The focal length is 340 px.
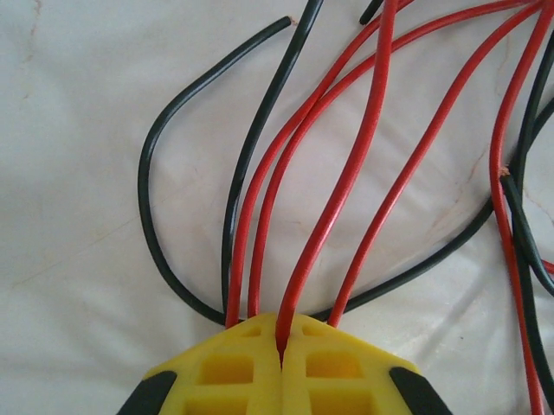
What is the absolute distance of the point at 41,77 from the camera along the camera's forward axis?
10.7 cm

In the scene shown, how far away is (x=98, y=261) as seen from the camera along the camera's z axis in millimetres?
103

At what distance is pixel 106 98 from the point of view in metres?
0.108

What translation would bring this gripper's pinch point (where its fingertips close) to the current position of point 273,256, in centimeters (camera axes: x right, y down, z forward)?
(-0.3, -1.9, 1.3)

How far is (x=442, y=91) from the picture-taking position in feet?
0.384

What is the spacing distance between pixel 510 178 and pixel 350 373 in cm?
8.6

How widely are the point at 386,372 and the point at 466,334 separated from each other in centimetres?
6.3

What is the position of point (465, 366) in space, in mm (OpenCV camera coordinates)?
(60, 51, 108)

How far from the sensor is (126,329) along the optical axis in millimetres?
101

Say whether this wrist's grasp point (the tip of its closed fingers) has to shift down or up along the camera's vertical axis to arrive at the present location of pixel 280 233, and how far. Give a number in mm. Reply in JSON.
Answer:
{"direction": "up", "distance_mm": 26}

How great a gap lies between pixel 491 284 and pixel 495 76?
7.2 centimetres

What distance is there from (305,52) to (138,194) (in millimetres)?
72

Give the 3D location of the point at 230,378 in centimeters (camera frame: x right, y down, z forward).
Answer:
(-1.0, 3.7, 7.3)

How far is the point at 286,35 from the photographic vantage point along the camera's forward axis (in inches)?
4.51

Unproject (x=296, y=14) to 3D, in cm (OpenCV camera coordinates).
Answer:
(0.6, -6.6, 11.6)

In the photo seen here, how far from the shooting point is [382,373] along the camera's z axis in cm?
6.2

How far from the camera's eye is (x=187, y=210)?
106mm

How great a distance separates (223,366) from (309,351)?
19mm

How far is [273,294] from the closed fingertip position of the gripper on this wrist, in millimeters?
15

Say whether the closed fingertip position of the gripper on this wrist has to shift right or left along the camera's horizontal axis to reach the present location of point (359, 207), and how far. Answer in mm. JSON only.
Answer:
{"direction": "right", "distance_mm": 25}

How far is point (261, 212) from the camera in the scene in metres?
0.106

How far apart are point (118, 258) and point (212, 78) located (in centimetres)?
6.4
